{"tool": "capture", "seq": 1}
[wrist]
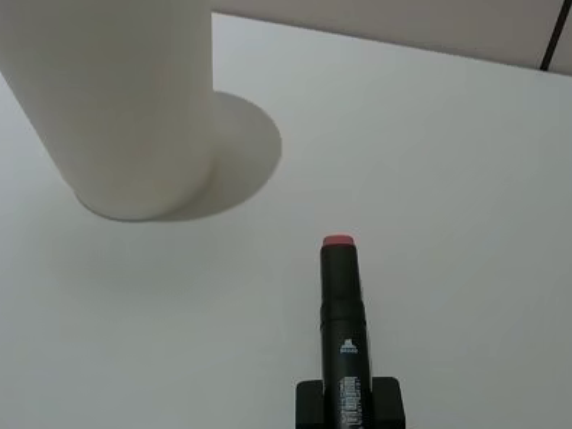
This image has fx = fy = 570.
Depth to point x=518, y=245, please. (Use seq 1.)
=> 22.9 cm
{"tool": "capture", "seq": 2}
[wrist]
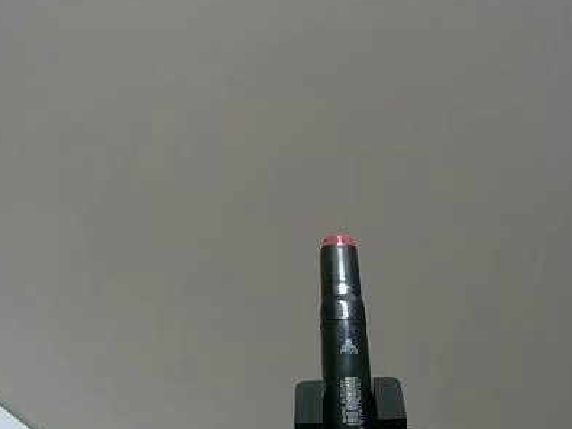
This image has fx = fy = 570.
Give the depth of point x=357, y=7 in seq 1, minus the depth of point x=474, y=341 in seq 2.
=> 7.0 cm
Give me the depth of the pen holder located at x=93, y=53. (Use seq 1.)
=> 17.5 cm
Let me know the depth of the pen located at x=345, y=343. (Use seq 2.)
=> 15.8 cm
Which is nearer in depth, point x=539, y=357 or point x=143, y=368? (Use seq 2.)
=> point x=539, y=357
